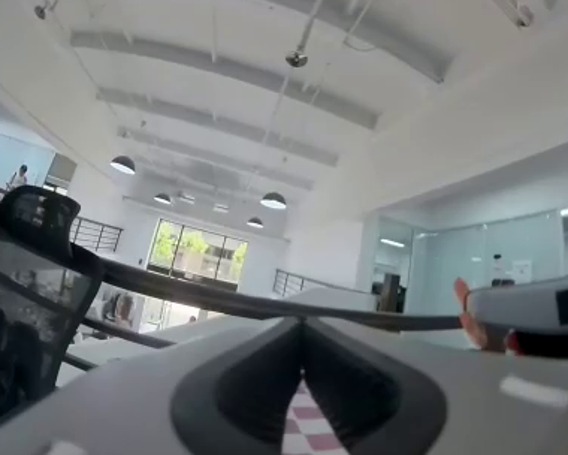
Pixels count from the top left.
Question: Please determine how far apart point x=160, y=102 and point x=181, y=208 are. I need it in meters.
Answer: Roughly 2.83m.

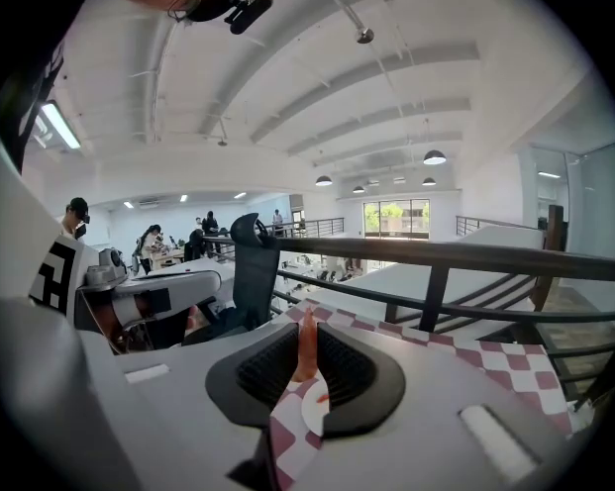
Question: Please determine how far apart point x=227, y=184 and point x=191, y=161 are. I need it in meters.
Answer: Roughly 1.12m.

